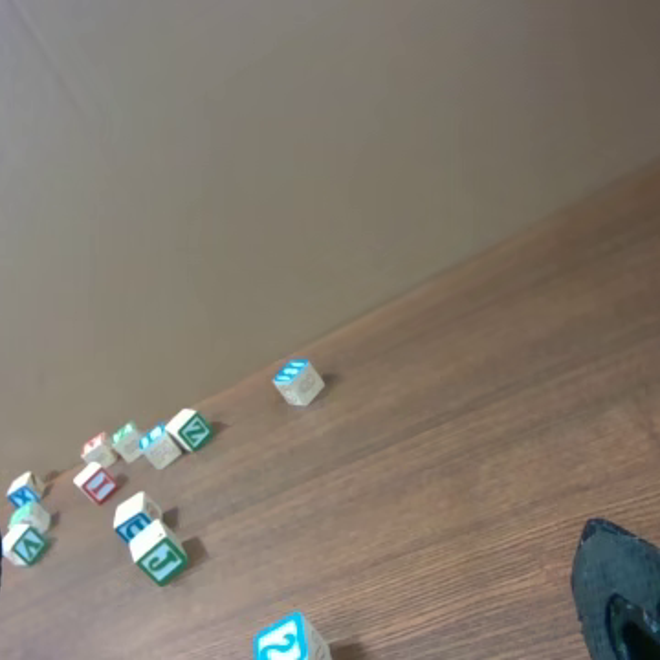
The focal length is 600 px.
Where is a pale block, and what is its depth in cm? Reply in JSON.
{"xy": [160, 450], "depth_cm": 60.0}
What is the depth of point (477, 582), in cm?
29.5
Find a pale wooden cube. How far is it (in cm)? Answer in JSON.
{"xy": [136, 512], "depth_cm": 49.4}
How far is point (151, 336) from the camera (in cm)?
66.9
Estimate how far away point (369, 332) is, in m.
0.59
